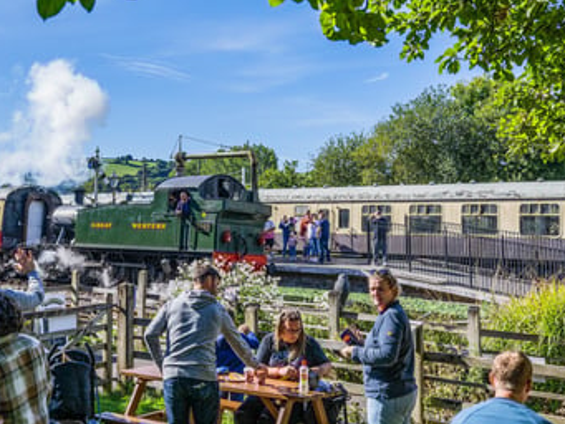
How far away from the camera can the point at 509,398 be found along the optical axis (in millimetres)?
3754

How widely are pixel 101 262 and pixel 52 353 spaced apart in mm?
14363

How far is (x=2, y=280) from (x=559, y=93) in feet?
57.6

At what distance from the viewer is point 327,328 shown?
410 inches

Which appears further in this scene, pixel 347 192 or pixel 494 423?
pixel 347 192

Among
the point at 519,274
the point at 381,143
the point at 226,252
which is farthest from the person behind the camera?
the point at 381,143

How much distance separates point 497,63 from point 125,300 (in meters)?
5.17

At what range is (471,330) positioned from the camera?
8364 millimetres

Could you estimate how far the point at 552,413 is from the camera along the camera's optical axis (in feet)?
27.1

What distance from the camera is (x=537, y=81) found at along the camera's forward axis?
9.68 metres

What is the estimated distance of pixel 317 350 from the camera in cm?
671

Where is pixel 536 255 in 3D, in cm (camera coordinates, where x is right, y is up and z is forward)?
(713, -120, 2166)

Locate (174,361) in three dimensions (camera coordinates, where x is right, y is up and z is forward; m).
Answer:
(-0.79, -1.09, 5.38)

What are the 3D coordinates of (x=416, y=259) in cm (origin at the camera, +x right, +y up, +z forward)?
(437, -152, 2483)

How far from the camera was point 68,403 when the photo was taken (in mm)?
6323

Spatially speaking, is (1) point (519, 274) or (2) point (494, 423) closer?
(2) point (494, 423)

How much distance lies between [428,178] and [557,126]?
37278mm

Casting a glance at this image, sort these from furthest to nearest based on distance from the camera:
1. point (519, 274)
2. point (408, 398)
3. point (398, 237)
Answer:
point (398, 237), point (519, 274), point (408, 398)

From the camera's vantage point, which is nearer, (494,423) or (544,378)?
(494,423)

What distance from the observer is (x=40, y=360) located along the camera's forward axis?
13.3ft

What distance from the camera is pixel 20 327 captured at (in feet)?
13.0

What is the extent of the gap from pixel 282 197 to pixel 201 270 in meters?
25.2

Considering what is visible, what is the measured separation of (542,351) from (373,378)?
14.9 ft
